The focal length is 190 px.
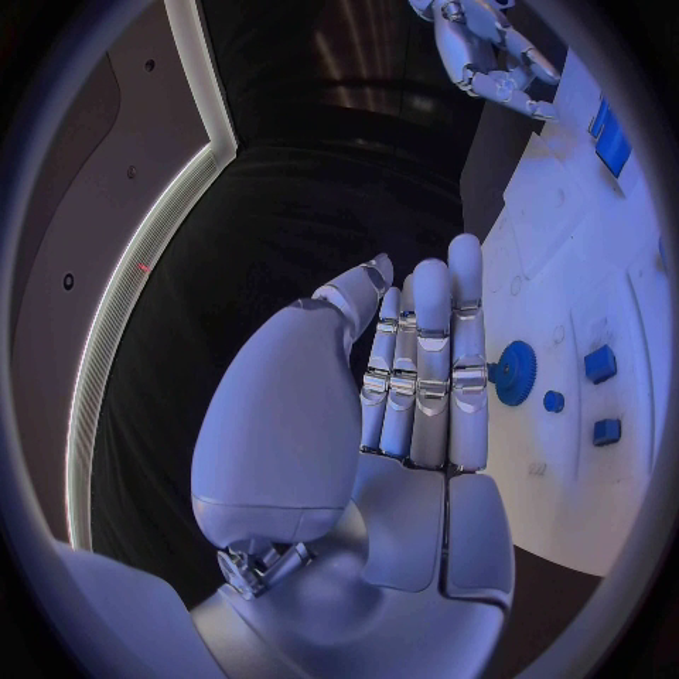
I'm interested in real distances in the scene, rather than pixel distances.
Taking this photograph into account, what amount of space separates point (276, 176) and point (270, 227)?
381 mm

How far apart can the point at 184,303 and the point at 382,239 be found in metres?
0.89

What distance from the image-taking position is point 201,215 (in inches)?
36.28

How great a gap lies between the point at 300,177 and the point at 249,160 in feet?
1.85

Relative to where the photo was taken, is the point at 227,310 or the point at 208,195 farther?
the point at 208,195

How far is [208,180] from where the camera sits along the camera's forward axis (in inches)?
40.76

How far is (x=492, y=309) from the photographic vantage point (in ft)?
0.84

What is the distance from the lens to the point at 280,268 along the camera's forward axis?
706mm

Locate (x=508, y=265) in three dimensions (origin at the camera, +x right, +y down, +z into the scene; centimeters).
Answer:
(26.0, -9.5, 22.6)

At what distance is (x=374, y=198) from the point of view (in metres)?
0.79

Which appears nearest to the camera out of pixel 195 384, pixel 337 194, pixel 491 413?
pixel 491 413

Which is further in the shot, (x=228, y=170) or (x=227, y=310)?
(x=228, y=170)

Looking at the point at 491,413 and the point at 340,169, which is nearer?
the point at 491,413

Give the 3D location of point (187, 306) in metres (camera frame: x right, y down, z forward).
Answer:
(-0.690, -0.125, 0.695)

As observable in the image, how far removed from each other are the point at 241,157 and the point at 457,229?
152.2 centimetres

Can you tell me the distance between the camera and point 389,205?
0.78 m

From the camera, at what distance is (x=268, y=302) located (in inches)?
26.26

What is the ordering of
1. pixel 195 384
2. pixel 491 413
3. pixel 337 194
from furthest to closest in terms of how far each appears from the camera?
pixel 337 194, pixel 195 384, pixel 491 413

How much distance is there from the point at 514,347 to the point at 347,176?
990 mm

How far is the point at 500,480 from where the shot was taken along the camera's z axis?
156 mm

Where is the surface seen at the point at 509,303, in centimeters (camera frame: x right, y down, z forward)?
(23.8, -4.3, 21.0)

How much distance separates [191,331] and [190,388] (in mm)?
199

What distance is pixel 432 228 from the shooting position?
0.73 meters
